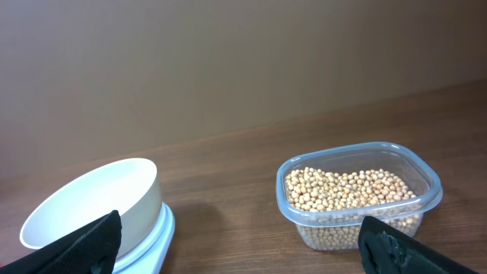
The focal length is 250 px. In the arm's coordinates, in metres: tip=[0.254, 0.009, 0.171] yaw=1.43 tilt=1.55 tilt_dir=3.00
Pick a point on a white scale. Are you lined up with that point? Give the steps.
White scale: at (142, 259)
Going straight down, the gripper lands: below the picture
Offset right in the picture ≈ -0.167 m
Offset up in the picture ≈ 0.135 m
Picture right, in the arm's axes = (cos(yaw), sin(yaw)) = (cos(1.43), sin(1.43)) = (0.140, 0.990)
Picture up, in the arm's axes = (-sin(yaw), cos(yaw)) = (-0.990, 0.140)
Move = offset right * picture right + offset up * picture up = -0.167 * (0.140, 0.990) + 0.135 * (-0.990, 0.140) = (-0.157, -0.146) m
New position = tip + move = (0.254, 0.009) + (-0.157, -0.146) = (0.097, -0.137) m
Length of the move = sqrt((-0.157)^2 + (-0.146)^2) = 0.214 m
Lined up (within 0.02 m)? 0.214 >= 0.02, so no
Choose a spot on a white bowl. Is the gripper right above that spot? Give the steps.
White bowl: at (119, 186)
Going straight down, the gripper lands: below the picture
Offset right in the picture ≈ -0.232 m
Offset up in the picture ≈ 0.247 m
Picture right, in the arm's axes = (cos(yaw), sin(yaw)) = (cos(1.43), sin(1.43)) = (0.140, 0.990)
Picture up, in the arm's axes = (-sin(yaw), cos(yaw)) = (-0.990, 0.140)
Move = offset right * picture right + offset up * picture up = -0.232 * (0.140, 0.990) + 0.247 * (-0.990, 0.140) = (-0.277, -0.195) m
New position = tip + move = (0.254, 0.009) + (-0.277, -0.195) = (-0.023, -0.186) m
Length of the move = sqrt((-0.277)^2 + (-0.195)^2) = 0.339 m
Lined up (within 0.02 m)? 0.339 >= 0.02, so no
